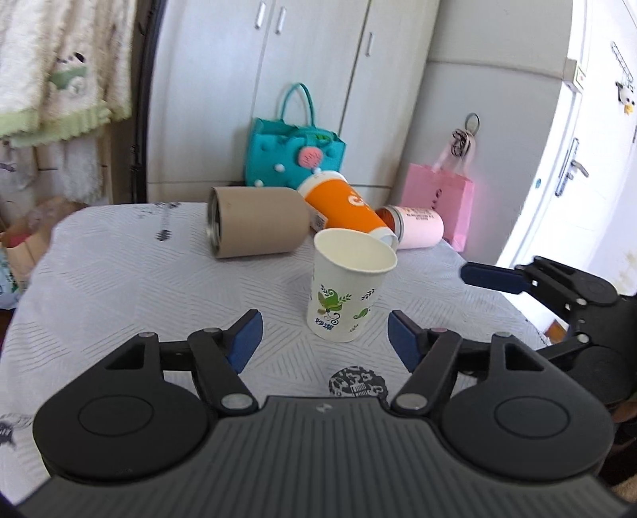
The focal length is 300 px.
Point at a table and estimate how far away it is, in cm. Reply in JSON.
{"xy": [119, 279], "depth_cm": 24.0}
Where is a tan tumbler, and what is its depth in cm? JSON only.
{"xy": [259, 222], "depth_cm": 29.3}
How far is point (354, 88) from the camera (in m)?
1.01
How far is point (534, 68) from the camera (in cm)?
62.3
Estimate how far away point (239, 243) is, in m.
0.29
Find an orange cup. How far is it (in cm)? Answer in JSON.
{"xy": [344, 207], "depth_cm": 35.5}
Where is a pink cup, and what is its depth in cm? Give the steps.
Location: (418, 224)
Endpoints: (409, 208), (409, 249)
Size in the image = 249 - 208 = 41 px
True size ≈ 5.9 cm
Depth = focal length * true size / size in the image = 300 * 5.9 / 41 = 43.2 cm
